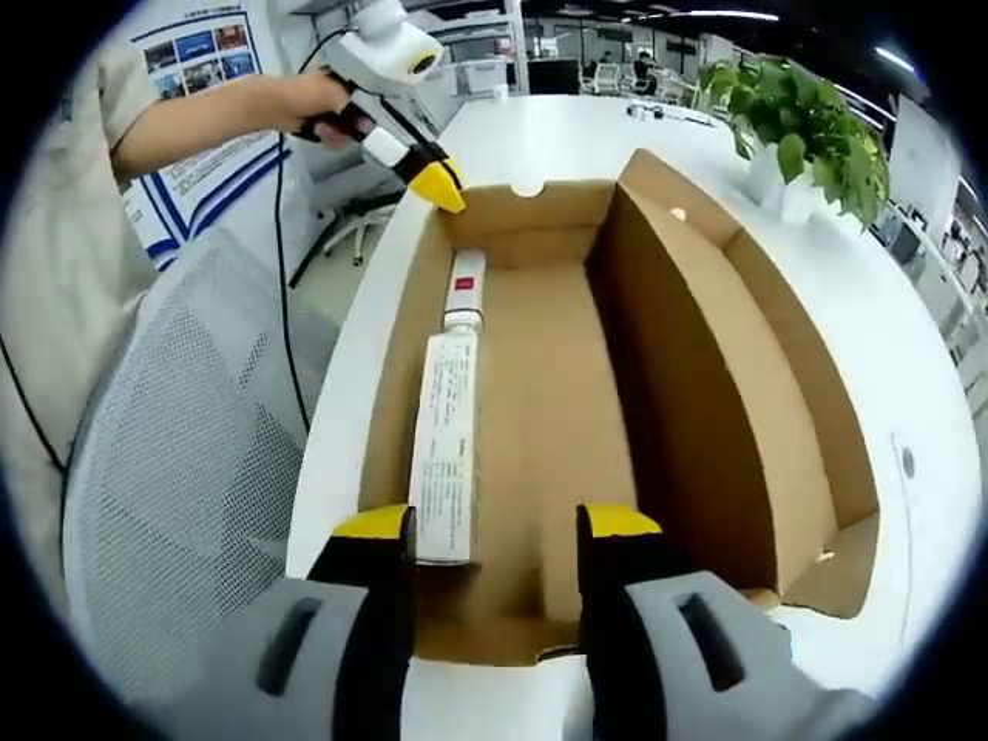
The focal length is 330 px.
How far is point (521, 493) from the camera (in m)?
0.181
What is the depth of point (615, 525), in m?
0.090
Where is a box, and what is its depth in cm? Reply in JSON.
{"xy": [443, 451], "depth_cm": 14.0}
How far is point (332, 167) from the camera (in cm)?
143.9
